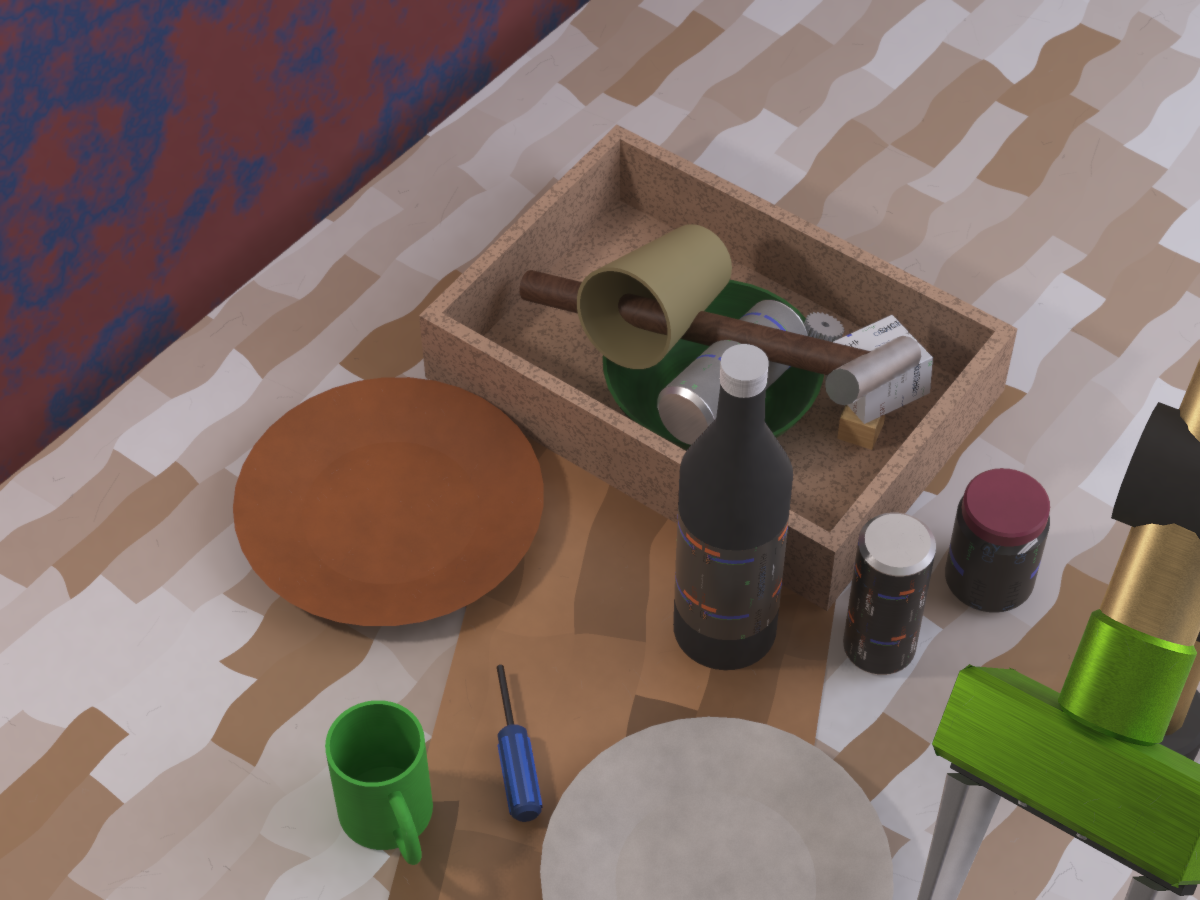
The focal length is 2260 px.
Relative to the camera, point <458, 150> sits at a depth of 6 feet.
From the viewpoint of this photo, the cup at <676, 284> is 6 feet away.
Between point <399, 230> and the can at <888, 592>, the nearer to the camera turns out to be the can at <888, 592>.
